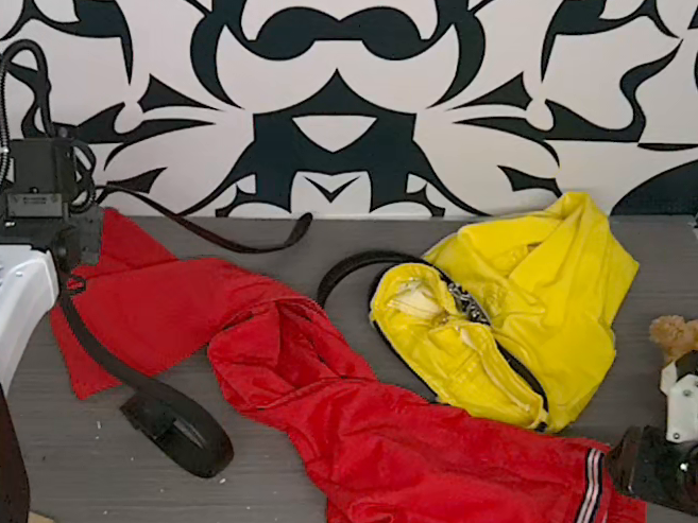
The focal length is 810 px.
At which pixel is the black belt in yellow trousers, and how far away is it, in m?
(334, 275), 1.132 m
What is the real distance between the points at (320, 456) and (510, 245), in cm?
39.4
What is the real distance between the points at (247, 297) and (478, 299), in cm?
31.1
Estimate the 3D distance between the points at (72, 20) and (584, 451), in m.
0.798
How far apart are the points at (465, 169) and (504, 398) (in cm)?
36.8
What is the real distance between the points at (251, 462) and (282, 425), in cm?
5.7
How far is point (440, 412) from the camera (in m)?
0.996
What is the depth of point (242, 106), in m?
1.116
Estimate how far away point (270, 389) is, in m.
0.973
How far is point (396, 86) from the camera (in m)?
1.093
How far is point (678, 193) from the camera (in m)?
1.240
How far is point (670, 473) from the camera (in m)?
0.707
